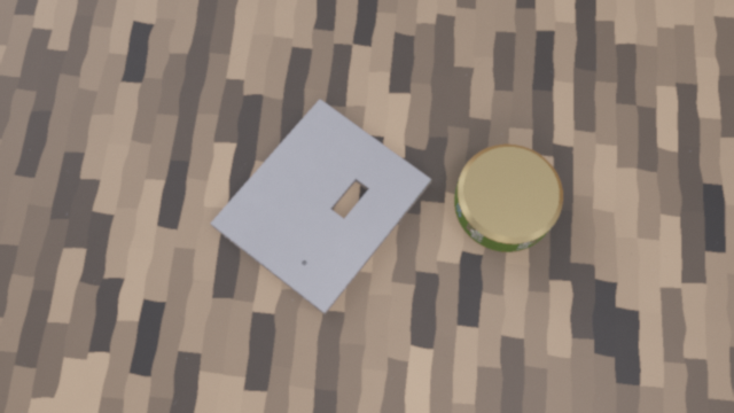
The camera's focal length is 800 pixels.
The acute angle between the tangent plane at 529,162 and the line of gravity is 90°.
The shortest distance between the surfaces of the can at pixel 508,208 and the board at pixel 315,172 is 2 cm.
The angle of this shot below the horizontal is 72°.
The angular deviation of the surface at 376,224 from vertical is 90°.
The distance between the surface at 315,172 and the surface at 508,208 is 16 cm.
